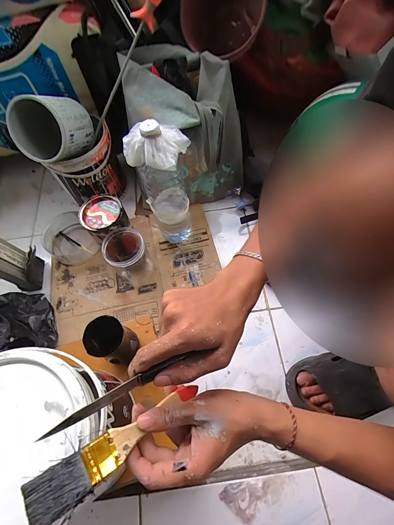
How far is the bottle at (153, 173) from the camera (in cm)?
57.7
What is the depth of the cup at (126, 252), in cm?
61.5
